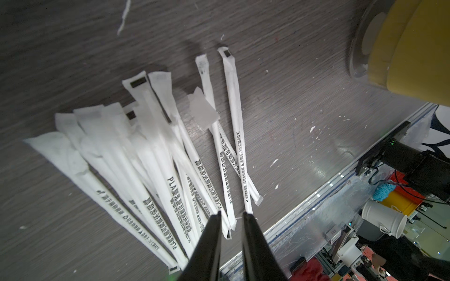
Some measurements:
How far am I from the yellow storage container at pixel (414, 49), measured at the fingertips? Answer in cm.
About 22 centimeters.
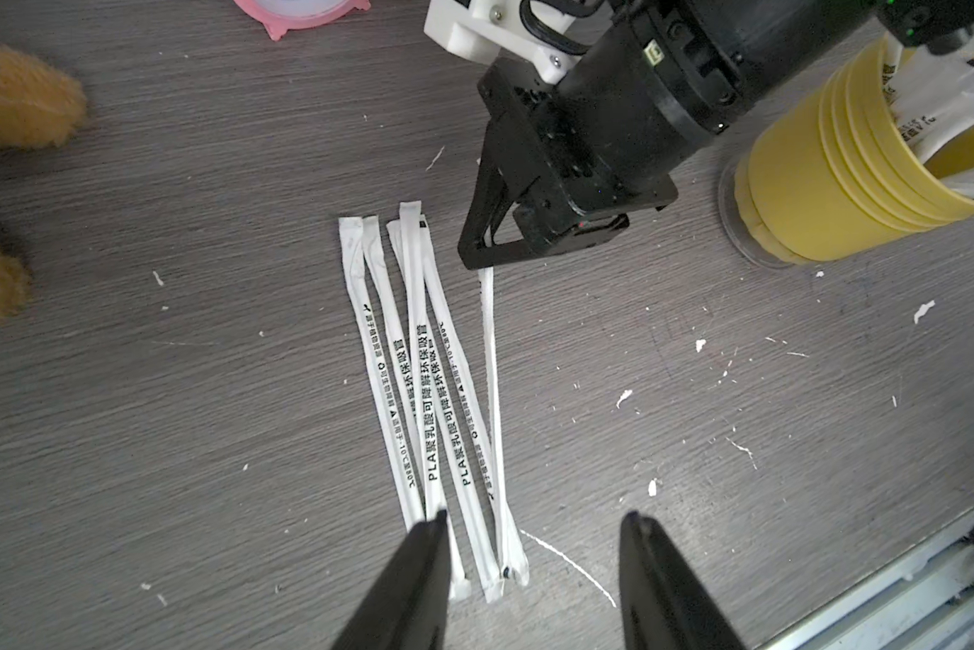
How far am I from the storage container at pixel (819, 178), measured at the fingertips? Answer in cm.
About 30 centimeters.
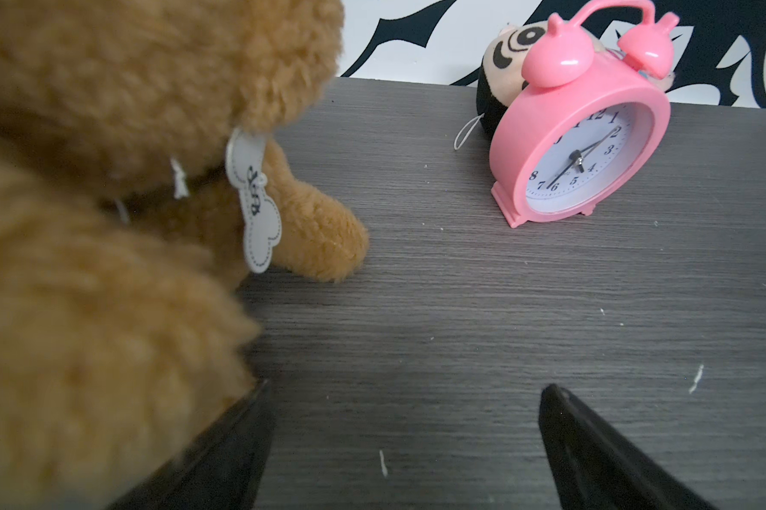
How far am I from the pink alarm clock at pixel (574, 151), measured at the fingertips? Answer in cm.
About 18 centimeters.
